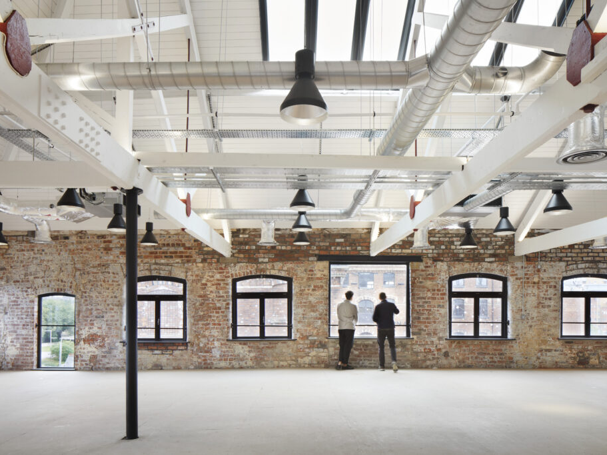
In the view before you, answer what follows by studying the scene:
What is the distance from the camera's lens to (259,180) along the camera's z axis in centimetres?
667

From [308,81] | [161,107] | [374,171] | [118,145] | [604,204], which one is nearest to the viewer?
[308,81]

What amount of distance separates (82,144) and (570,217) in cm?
1020

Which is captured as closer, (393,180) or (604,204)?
(393,180)

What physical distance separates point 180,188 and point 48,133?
365cm

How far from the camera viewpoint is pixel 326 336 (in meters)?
10.7

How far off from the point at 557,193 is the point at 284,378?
5.57 m

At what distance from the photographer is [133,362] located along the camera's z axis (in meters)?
5.43

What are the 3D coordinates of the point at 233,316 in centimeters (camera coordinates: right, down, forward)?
(-153, 195, 1083)

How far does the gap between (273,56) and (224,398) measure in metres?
5.46

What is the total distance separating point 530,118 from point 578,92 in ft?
2.37

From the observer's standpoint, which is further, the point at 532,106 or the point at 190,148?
the point at 190,148

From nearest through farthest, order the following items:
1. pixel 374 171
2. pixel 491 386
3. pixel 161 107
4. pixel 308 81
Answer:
1. pixel 308 81
2. pixel 374 171
3. pixel 161 107
4. pixel 491 386

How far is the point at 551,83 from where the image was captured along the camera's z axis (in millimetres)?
7401

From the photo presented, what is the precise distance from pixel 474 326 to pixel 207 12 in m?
8.27

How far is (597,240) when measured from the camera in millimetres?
9793

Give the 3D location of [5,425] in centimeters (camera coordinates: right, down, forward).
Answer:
(-362, 240, 604)

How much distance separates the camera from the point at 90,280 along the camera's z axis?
10731mm

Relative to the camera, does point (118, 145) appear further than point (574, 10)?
No

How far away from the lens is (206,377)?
9436mm

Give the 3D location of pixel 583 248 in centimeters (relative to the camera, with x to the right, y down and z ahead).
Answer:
(612, 45, 1088)

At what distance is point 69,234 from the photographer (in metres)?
10.8

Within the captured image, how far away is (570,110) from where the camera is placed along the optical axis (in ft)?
10.2
